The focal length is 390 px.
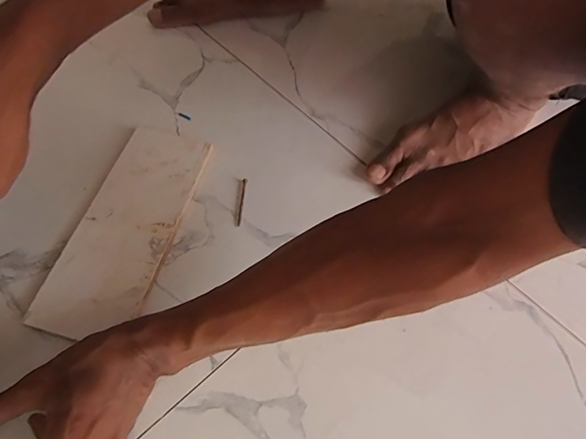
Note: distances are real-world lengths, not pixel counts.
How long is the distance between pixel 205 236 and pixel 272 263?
0.130 m

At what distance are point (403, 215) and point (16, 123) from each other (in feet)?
0.812

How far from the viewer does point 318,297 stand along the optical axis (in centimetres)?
24.5

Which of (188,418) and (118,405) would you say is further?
(188,418)

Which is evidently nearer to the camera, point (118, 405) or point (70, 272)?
point (118, 405)

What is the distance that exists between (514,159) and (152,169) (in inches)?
13.03

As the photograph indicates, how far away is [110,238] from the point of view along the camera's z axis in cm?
36.4

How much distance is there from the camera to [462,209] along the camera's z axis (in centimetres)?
21.1

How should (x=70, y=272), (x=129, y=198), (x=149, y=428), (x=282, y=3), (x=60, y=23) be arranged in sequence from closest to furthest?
1. (x=60, y=23)
2. (x=149, y=428)
3. (x=70, y=272)
4. (x=129, y=198)
5. (x=282, y=3)

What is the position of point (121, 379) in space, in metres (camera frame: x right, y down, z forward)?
(-0.119, 0.111, 0.267)

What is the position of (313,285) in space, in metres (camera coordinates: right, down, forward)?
(0.013, 0.042, 0.246)

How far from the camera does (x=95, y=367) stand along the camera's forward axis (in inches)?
10.20

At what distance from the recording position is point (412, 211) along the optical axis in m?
0.232

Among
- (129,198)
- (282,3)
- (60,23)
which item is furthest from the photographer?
(282,3)

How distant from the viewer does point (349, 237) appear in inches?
9.68

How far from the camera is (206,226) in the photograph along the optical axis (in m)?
0.387

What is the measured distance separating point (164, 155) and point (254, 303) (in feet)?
0.750

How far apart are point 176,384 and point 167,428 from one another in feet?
0.104

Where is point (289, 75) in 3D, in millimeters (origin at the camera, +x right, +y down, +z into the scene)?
(-6, -210, 568)

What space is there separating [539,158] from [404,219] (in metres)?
0.074

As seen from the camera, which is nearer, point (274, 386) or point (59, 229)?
point (274, 386)

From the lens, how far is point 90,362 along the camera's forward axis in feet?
0.858

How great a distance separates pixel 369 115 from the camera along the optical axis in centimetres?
47.2
